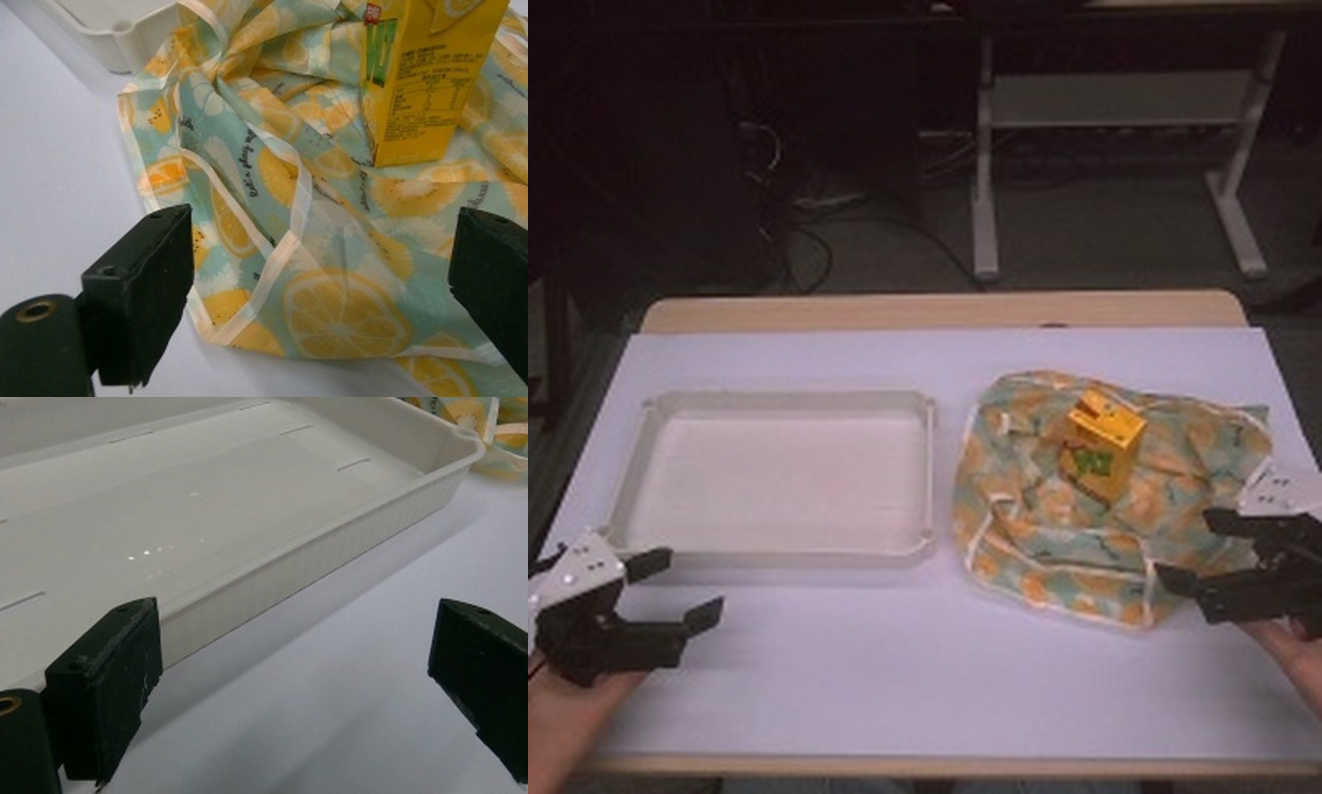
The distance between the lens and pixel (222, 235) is 19.4cm.
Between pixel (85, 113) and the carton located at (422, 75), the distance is 22.5cm.
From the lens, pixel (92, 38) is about 25.5cm away.
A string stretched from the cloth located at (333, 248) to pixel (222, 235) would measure 7.9cm.
